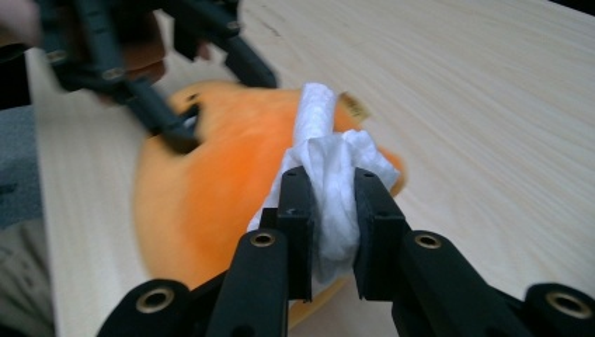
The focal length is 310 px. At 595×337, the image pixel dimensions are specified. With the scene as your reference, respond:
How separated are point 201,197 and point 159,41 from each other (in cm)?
12.6

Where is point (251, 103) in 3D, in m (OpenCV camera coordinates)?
(-0.021, -0.031, 0.143)

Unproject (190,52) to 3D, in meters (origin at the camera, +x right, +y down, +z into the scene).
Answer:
(-0.071, -0.077, 0.202)

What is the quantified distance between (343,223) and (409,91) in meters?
0.245

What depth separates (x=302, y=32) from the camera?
36.3 cm

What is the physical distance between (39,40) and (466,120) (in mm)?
288

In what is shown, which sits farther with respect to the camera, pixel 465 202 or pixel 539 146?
pixel 539 146

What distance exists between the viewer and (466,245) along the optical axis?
18.9 cm

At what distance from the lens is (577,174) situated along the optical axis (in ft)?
0.724

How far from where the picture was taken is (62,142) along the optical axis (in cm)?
25.6

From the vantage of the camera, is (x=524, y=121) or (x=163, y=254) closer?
(x=163, y=254)

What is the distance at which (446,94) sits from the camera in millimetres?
284

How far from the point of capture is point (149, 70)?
7.83 inches

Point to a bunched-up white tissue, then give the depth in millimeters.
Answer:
(330, 174), 85 millimeters

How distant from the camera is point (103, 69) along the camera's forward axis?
0.133 meters

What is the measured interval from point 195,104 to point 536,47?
1.225ft

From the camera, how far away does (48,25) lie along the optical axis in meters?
0.132

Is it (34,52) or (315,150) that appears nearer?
(315,150)
